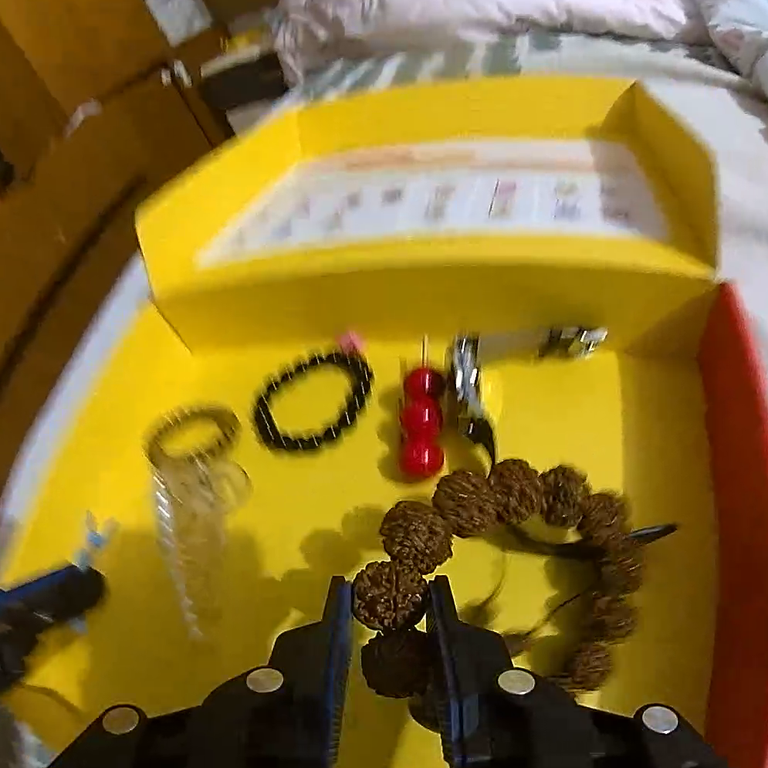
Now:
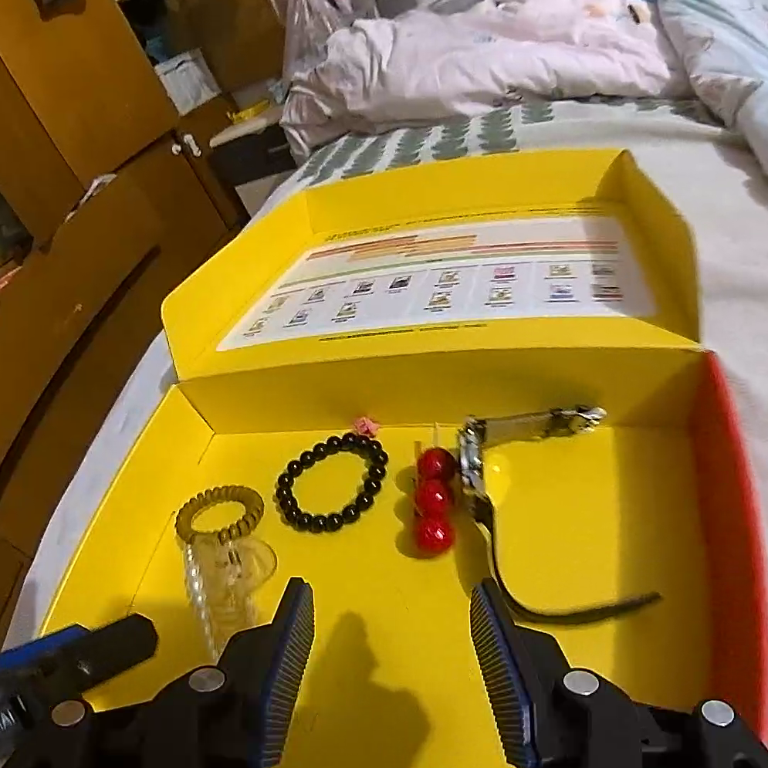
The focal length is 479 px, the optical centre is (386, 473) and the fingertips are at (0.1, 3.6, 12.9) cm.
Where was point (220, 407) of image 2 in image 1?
[196, 324]
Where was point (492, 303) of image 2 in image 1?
[492, 218]
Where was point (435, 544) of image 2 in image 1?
[422, 469]
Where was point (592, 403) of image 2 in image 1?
[596, 323]
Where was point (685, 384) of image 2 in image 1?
[698, 313]
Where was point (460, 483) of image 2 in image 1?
[450, 403]
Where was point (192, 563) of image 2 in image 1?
[162, 490]
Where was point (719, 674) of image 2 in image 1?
[727, 627]
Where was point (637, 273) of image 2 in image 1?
[648, 199]
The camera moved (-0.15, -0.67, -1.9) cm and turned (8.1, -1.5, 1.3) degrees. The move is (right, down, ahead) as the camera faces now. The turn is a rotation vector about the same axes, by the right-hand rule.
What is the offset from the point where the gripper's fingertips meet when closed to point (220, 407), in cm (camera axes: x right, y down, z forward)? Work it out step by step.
In image 1: (196, 324)
Lens distortion: too large to triangulate
Depth ≈ 31.5 cm
Right of the camera ≈ -11.5 cm
Down from the camera ≈ -4.5 cm
From the fingertips = (right, down, depth) − fingertips = (-11.5, -4.5, 31.5) − (0.1, 3.6, 12.9) = (-11.6, -8.1, 18.6) cm
Would closing now pinch that exact spot? no
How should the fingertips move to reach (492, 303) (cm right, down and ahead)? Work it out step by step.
In image 1: (492, 218)
Lens distortion: too large to triangulate
Depth ≈ 25.1 cm
Right of the camera ≈ 5.9 cm
Down from the camera ≈ -9.5 cm
From the fingertips = (right, down, depth) − fingertips = (5.9, -9.5, 25.1) − (0.1, 3.6, 12.9) = (5.8, -13.1, 12.2) cm
Would closing now pinch that exact spot? no
